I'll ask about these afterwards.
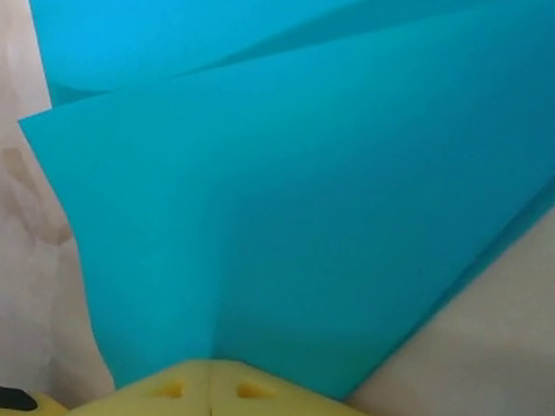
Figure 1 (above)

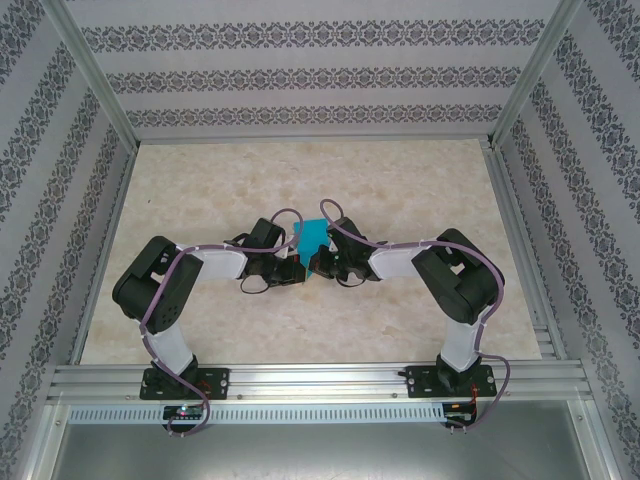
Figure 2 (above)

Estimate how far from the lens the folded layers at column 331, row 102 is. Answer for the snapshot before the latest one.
0.070 m

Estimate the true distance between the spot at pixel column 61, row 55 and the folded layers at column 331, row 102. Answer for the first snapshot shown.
0.055 m

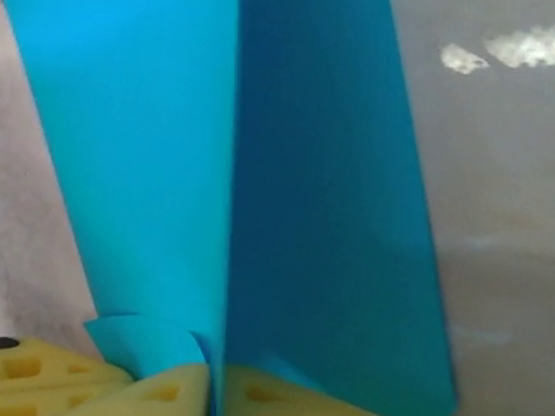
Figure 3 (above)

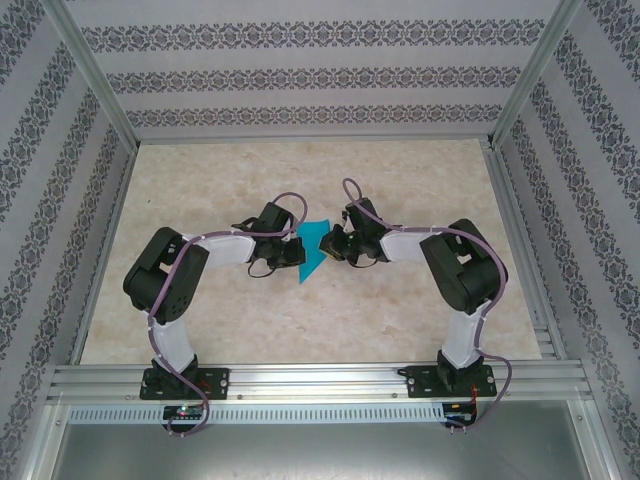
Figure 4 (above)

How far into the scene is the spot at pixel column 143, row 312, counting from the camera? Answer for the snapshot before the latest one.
0.131 m

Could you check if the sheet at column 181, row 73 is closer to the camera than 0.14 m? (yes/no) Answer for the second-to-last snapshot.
yes

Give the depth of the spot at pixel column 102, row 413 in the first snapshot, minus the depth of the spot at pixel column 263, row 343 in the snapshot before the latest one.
-0.030 m

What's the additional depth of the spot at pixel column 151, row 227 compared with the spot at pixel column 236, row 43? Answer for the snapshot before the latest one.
0.031 m

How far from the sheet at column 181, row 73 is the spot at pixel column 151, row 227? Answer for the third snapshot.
0.035 m

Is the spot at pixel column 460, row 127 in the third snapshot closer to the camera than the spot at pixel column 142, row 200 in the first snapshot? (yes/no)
yes

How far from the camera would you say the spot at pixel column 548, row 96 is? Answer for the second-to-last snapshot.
0.066 m

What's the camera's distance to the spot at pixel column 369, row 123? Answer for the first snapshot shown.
0.068 m

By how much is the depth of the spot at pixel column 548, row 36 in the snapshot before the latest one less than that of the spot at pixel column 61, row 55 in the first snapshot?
0.036 m

